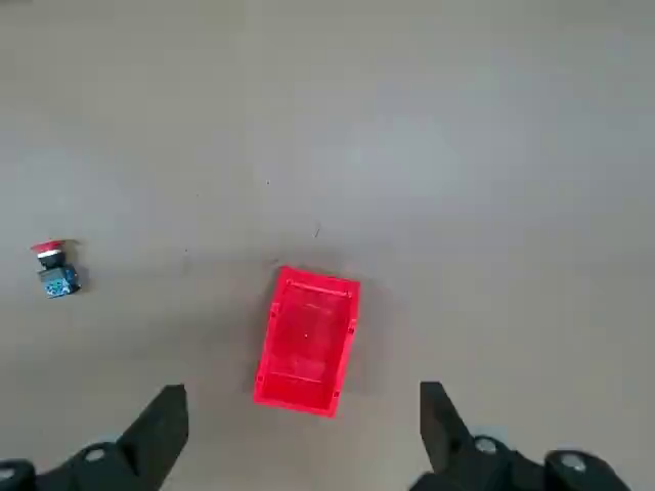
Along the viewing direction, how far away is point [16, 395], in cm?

60.4 cm

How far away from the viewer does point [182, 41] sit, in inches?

21.6 in

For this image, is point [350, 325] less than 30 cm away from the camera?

No

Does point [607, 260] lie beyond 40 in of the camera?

No

